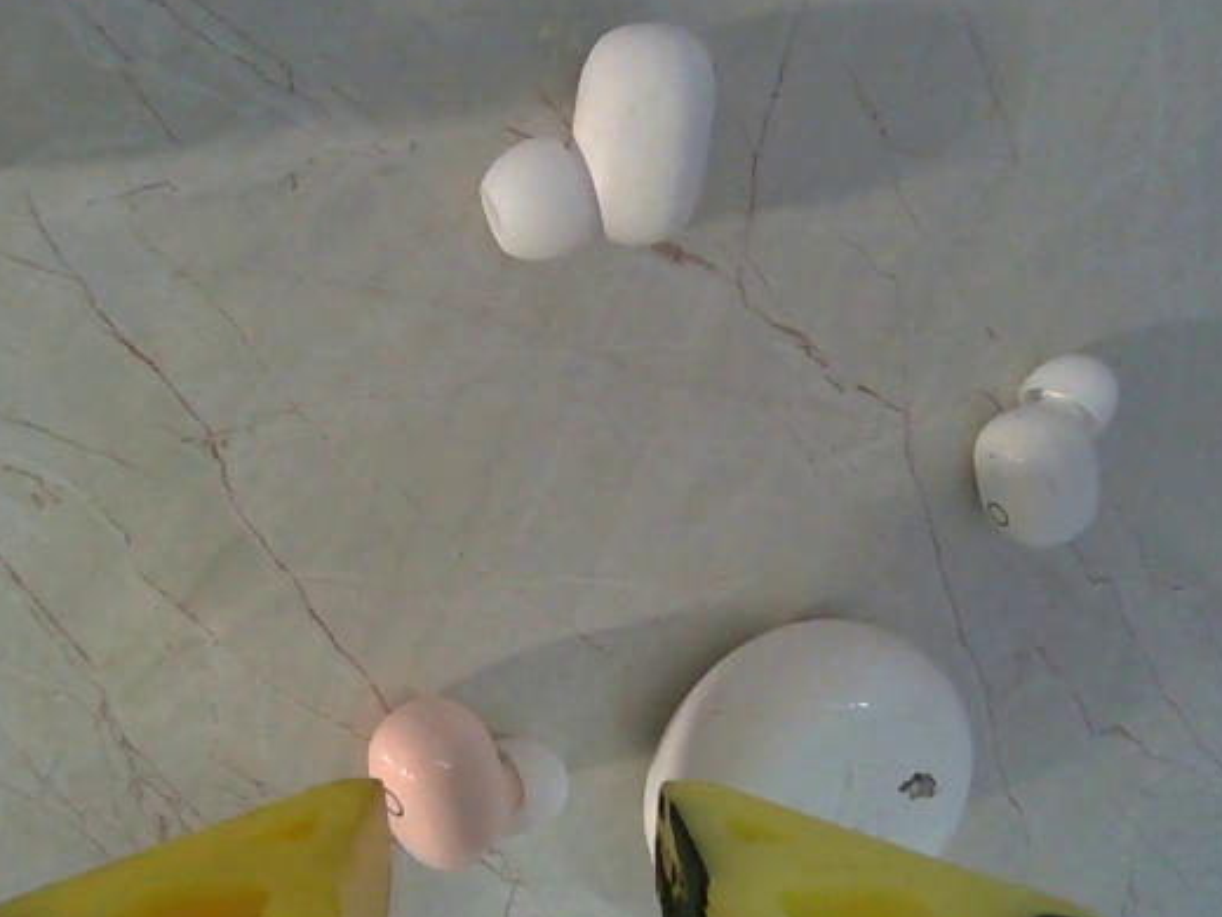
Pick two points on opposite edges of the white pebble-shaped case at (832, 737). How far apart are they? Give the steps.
Real size ~ 4.4 cm
Endpoints: (662, 740), (972, 735)
Size in pixels = sqrt((972 - 662)**2 + (740 - 735)**2) = 310 px
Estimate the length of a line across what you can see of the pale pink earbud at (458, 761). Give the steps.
Real size ~ 2.0 cm
Endpoints: (426, 696), (500, 843)
Size in pixels = sqrt((500 - 426)**2 + (843 - 696)**2) = 165 px
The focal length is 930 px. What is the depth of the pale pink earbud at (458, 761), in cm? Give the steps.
Distance from the camera = focal length * real size / size in pixels = 930 * 2.0 / 165 = 11.3 cm
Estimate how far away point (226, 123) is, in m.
0.088
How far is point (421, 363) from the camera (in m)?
0.102
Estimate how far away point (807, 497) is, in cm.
12.9
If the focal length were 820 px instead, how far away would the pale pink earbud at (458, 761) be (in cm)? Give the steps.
Distance from the camera = focal length * real size / size in pixels = 820 * 2.0 / 165 = 9.9 cm
